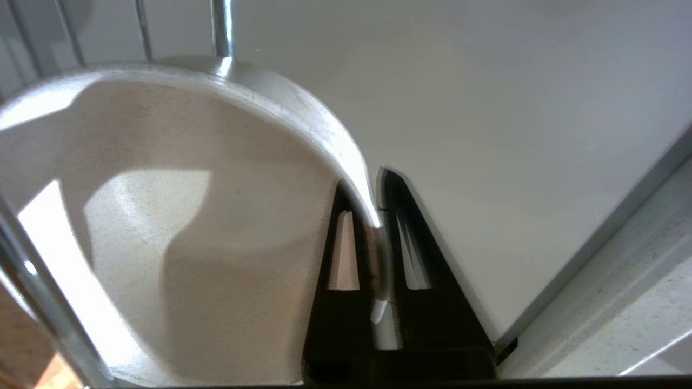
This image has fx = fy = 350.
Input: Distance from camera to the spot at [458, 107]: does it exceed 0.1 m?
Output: Yep.
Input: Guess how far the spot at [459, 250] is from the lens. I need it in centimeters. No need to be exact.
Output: 26 cm.
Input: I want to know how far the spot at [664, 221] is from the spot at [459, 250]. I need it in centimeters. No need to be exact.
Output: 12 cm.
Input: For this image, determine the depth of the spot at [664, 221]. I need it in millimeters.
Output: 198 mm.
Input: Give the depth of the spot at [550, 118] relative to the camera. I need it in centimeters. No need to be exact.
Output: 19 cm.
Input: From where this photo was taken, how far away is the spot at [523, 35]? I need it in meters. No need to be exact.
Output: 0.17 m.
